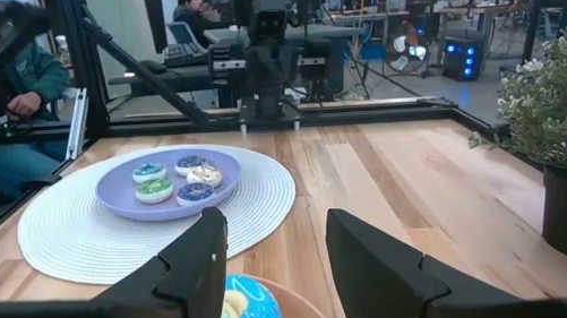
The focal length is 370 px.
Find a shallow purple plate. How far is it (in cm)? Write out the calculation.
Pixel: (113, 190)
Edges: (98, 196), (239, 174)
Span in the image = √((239 - 98)² + (196 - 174)²) = 143 px
True span ≈ 18.4 cm
Depth = focal length × true span / span in the image = 370 × 18.4 / 143 = 47.6 cm
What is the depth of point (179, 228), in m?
0.424
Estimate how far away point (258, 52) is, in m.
0.512
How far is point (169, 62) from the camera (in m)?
1.137
